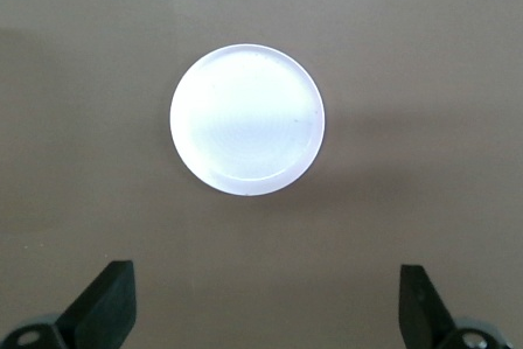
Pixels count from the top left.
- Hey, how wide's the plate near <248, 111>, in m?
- 0.185 m
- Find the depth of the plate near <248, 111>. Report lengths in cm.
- 55.6 cm
